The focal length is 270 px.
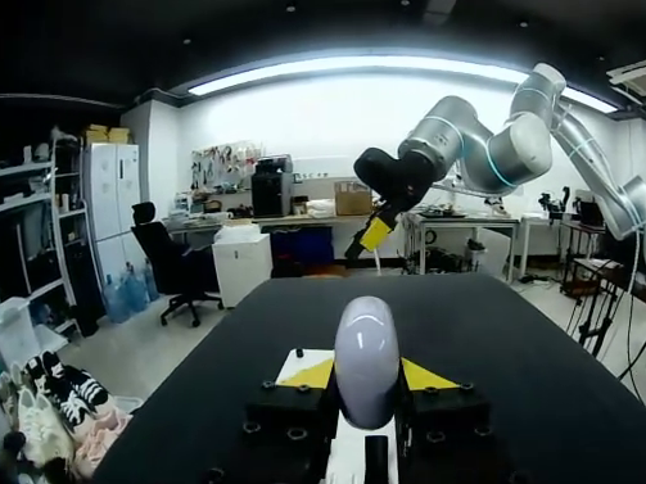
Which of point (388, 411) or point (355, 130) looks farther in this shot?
point (355, 130)

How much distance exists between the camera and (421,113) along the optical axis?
9.217 ft

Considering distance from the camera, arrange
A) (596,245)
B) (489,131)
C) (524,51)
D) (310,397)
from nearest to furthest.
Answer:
(310,397) → (489,131) → (524,51) → (596,245)

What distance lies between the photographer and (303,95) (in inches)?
120.09

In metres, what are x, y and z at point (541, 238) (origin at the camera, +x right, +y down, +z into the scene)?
(2.784, -0.098, 2.670)

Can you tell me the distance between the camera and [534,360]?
0.30 meters

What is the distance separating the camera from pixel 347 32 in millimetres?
2318

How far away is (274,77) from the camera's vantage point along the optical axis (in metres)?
3.08

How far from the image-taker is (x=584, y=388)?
7.72 inches

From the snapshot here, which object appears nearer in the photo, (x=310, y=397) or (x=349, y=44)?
(x=310, y=397)

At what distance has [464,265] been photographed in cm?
279.0

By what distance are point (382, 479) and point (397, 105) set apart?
3355 mm

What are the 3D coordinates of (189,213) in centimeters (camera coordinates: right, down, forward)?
(-171.4, -37.3, 315.0)

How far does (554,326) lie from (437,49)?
3.05m

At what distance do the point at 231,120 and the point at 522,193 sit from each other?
3649 millimetres

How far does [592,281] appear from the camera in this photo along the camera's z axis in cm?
187.8

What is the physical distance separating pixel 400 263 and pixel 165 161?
11.589 ft
